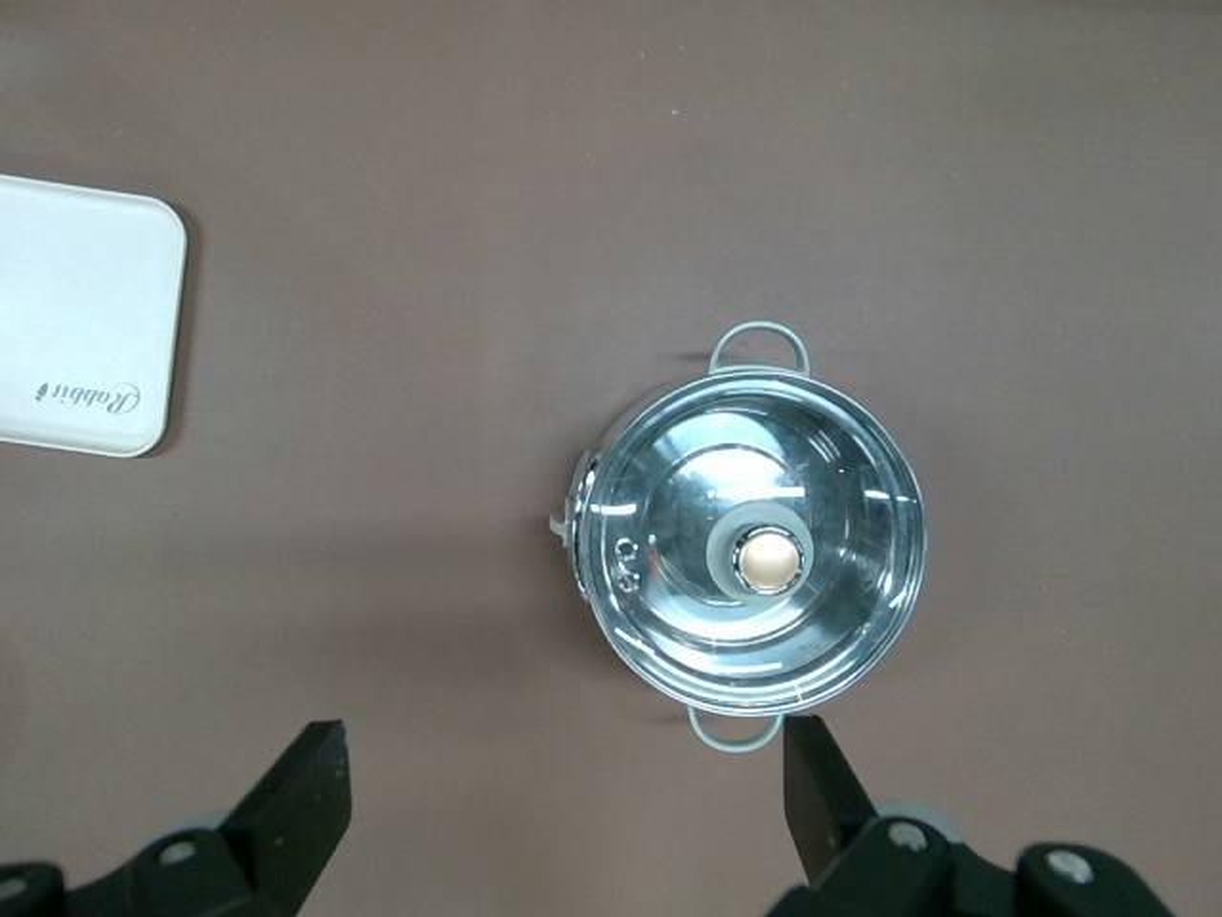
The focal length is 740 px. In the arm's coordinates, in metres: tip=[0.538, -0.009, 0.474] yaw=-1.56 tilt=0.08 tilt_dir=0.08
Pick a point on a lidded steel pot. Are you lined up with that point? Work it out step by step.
Lidded steel pot: at (751, 558)
Where the gripper would land: (599, 527)
Offset right in the picture ≈ 0.096 m
Offset up in the picture ≈ -0.013 m
Picture right, in the arm's axes = (cos(yaw), sin(yaw)) = (cos(-1.56), sin(-1.56)) = (0.011, -1.000)
Picture up, in the arm's axes = (-sin(yaw), cos(yaw)) = (1.000, 0.011)
Move = offset right × picture right + offset up × picture up = 0.096 × (0.011, -1.000) + (-0.013) × (1.000, 0.011) = (-0.012, -0.096) m
New position = tip + move = (0.538, -0.009) + (-0.012, -0.096) = (0.526, -0.105) m
Length of the move = √((-0.012)² + (-0.096)²) = 0.097 m
Lined up (within 0.02 m)? 0.097 ≥ 0.02, so no
